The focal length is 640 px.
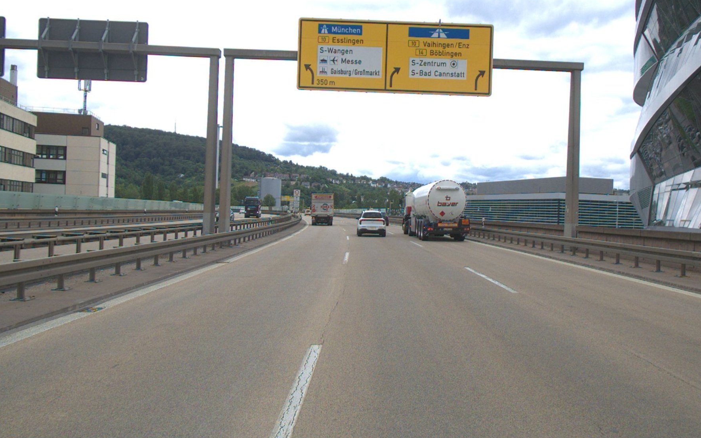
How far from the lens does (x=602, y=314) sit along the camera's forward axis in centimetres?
988

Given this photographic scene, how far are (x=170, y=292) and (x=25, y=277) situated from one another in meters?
3.00

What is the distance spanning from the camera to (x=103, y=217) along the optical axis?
50202 mm

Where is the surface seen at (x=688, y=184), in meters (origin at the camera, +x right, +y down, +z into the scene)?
(33.01, -3.19, 62.04)

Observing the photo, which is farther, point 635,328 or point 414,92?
point 414,92

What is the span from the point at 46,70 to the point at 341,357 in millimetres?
24952

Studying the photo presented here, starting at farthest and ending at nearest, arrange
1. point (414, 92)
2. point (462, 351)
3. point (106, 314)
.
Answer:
point (414, 92), point (106, 314), point (462, 351)

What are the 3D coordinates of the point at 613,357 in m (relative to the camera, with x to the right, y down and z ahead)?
(2.84, 1.42, 6.89)

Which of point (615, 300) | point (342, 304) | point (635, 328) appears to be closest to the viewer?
point (635, 328)

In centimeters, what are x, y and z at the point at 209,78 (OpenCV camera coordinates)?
(-582, -556, 2641)

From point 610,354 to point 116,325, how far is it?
6229mm

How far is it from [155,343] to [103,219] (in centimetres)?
4601

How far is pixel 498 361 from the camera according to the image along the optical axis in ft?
21.9

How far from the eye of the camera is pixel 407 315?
9618 mm

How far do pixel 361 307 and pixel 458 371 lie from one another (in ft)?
14.2

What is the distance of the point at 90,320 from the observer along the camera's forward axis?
29.7 feet

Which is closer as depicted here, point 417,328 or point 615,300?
point 417,328

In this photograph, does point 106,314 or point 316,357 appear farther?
point 106,314

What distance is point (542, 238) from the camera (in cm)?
2648

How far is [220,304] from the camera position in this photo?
10695 millimetres

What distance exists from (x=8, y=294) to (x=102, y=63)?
18.7m

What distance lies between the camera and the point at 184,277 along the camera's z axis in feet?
49.2

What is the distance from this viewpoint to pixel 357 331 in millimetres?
8296
